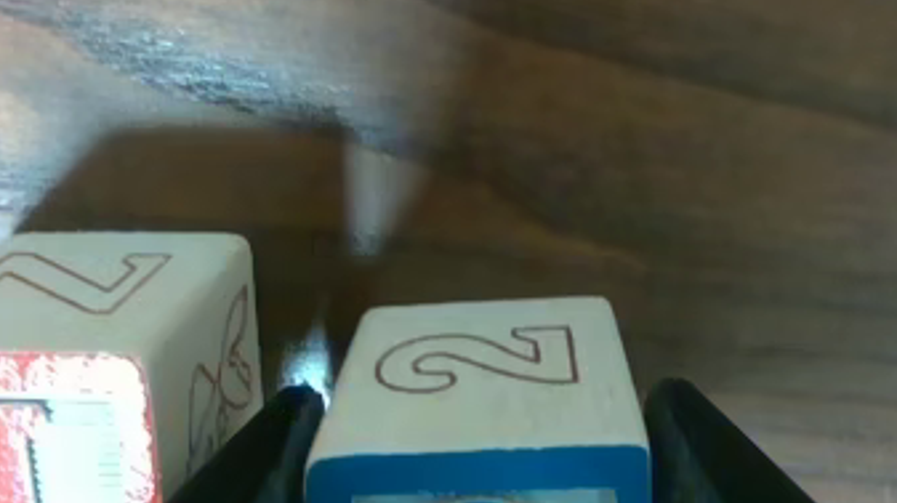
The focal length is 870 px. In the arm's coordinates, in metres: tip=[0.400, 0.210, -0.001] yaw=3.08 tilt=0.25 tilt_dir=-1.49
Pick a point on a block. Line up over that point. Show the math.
Block: pixel (477, 475)
Where the gripper would land: (472, 451)
Error right in the picture ≈ 0.001 m
Error up in the picture ≈ 0.009 m (measured in the arm's xy plane; from this camera angle, the point appears below the landing spot)
Picture right, in the arm's axes = (cos(yaw), sin(yaw)) = (cos(3.08), sin(3.08)) = (-0.998, 0.062)
Picture up, in the arm's axes = (-sin(yaw), cos(yaw)) = (-0.062, -0.998)
Move = error right × picture right + error up × picture up = 0.001 × (-0.998, 0.062) + 0.009 × (-0.062, -0.998) = (-0.002, -0.009) m
Goal = tip + move = (0.400, 0.210) + (-0.002, -0.009) = (0.398, 0.201) m
Length of the move = √((-0.002)² + (-0.009)²) = 0.009 m
Lined up before the move (within 0.02 m)? 0.009 < 0.02, so yes
